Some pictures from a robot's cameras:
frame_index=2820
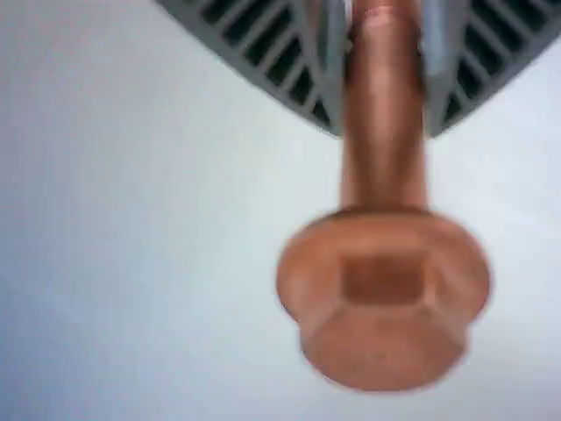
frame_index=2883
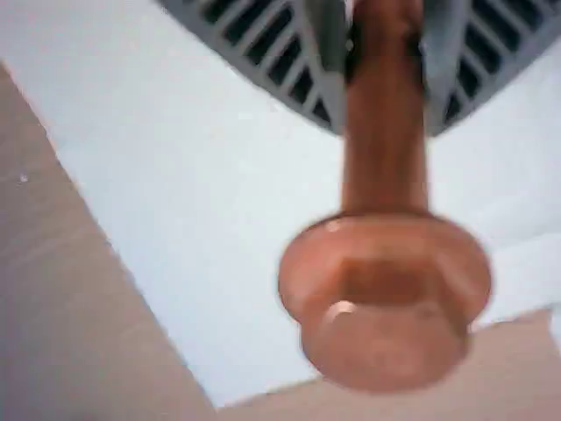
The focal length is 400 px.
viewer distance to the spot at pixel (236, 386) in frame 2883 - 29 cm
